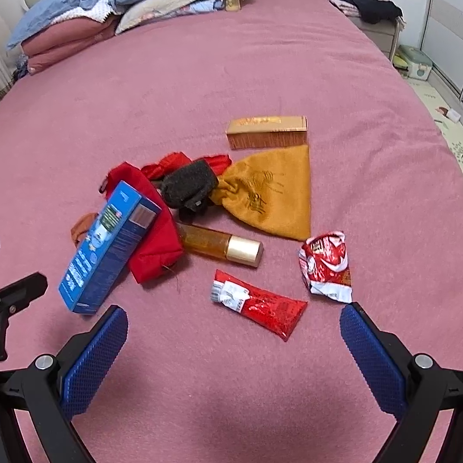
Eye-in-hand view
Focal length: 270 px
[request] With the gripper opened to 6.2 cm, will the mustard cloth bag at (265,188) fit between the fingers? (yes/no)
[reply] No.
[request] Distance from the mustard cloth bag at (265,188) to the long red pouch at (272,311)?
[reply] 15.0 cm.
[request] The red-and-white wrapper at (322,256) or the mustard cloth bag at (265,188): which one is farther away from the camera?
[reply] The mustard cloth bag.
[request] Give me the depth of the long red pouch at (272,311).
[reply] 25.8 cm.
